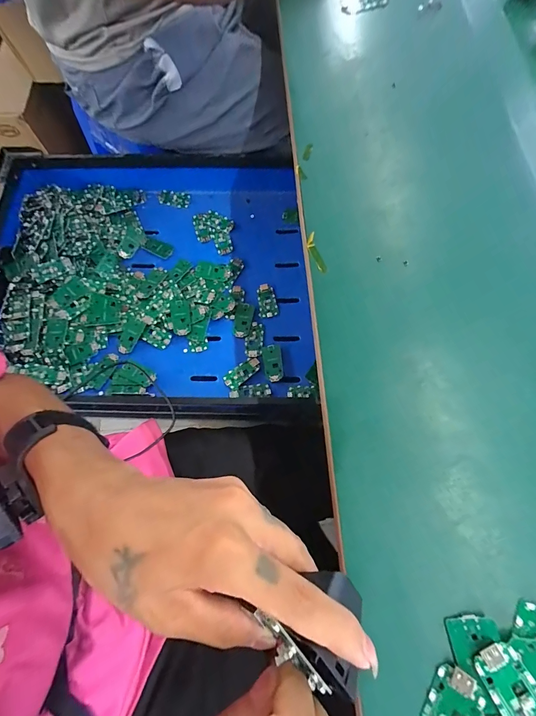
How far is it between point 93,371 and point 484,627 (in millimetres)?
568

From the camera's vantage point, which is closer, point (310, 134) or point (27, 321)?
point (310, 134)

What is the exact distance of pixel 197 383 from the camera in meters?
0.538

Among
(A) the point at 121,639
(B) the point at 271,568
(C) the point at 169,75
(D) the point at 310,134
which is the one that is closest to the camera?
(B) the point at 271,568

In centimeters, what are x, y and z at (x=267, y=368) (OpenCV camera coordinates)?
(-0.1, 1.8, 53.4)

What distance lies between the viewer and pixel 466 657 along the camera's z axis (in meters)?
0.229

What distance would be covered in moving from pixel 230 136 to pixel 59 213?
13.62 inches

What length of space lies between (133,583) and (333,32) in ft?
2.143

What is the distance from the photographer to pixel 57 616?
0.894 feet

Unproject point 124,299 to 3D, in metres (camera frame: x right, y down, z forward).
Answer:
(-0.252, -0.102, 0.577)

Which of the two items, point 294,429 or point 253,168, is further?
point 253,168

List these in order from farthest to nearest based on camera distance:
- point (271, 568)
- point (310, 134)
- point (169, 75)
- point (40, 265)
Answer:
point (40, 265) > point (169, 75) > point (310, 134) > point (271, 568)

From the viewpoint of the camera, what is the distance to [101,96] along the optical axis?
552mm

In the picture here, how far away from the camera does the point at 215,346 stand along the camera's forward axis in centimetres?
56.2

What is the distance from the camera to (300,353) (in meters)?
0.542

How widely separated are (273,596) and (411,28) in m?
0.658

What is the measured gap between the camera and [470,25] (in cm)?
44.5

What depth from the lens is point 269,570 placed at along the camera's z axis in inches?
5.78

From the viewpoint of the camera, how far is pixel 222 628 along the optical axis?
16.1 centimetres

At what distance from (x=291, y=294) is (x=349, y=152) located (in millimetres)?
241

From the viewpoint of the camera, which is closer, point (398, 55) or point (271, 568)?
point (271, 568)

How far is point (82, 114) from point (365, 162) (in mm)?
684

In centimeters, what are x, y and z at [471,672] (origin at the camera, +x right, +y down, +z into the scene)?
(13.9, 21.5, 22.4)
